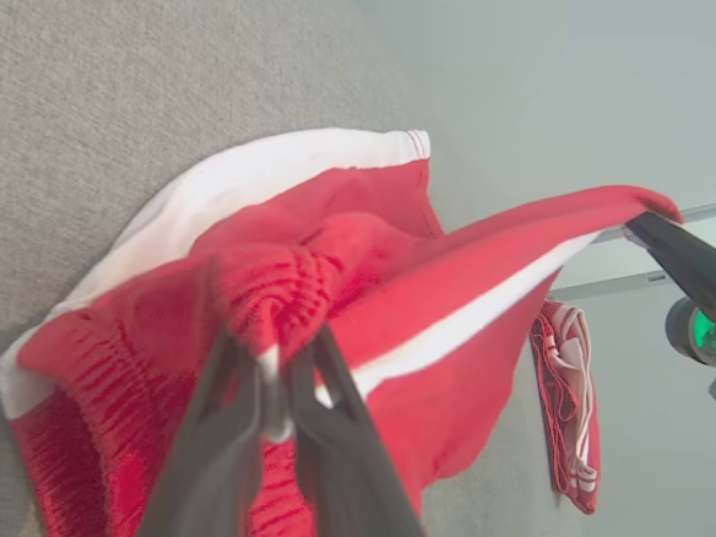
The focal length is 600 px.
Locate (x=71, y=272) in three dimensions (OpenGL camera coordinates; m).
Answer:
(-0.079, -0.001, -0.158)

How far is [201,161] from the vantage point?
0.737 feet

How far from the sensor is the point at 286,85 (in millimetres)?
309

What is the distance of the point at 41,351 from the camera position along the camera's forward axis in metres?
0.132

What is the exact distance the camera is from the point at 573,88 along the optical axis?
83.2 cm

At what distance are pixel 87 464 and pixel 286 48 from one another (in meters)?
0.247

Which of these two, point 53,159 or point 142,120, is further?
point 142,120

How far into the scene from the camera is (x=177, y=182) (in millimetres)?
205

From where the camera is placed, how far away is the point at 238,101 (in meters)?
0.262

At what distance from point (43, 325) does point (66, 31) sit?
97 mm

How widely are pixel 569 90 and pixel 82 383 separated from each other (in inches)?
32.29

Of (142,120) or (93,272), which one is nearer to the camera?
(93,272)

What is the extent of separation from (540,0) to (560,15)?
31mm

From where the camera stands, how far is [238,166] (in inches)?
9.40

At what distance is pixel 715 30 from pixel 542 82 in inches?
7.73

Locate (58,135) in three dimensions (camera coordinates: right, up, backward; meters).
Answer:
(-0.086, 0.038, -0.164)

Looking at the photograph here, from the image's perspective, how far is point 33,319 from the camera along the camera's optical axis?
144 mm

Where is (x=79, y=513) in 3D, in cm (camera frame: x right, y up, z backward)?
(-6.7, -5.9, -13.6)

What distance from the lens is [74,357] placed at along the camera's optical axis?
0.439 ft

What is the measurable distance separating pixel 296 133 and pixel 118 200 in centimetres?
13.9
